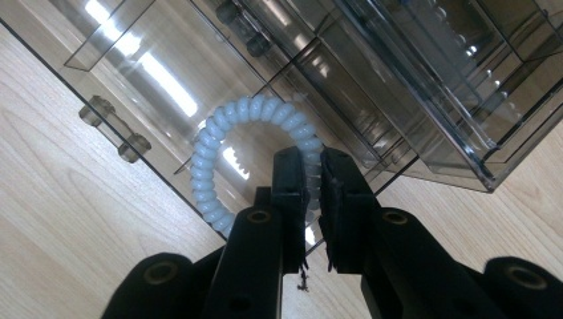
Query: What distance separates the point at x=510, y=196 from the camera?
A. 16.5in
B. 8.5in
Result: B. 8.5in
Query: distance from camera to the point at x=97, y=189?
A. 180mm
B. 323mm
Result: A. 180mm
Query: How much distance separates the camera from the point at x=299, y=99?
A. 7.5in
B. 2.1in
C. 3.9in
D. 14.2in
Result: A. 7.5in
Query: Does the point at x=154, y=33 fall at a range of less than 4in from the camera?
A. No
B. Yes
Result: A. No
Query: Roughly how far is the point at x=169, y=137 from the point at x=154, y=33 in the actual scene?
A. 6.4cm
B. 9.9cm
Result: A. 6.4cm
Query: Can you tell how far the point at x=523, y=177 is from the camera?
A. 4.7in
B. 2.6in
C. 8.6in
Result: C. 8.6in
